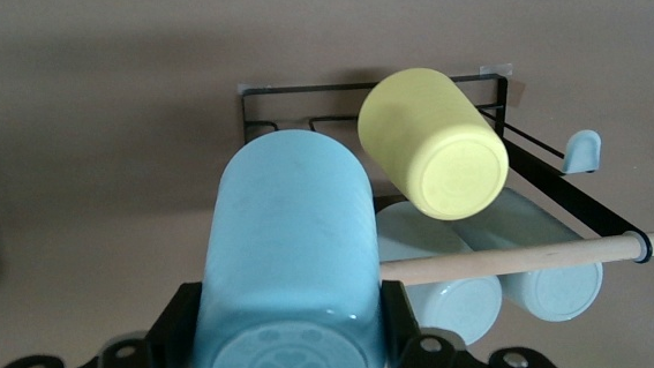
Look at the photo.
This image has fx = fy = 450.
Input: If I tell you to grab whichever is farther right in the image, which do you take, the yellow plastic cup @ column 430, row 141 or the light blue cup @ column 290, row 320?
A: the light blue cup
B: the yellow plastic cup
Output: B
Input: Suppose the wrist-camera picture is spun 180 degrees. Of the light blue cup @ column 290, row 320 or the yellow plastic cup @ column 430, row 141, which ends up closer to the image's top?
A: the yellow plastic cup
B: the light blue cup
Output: B
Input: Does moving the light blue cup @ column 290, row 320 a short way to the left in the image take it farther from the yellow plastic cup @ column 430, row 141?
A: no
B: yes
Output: B
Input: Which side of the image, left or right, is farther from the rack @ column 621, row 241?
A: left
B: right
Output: A
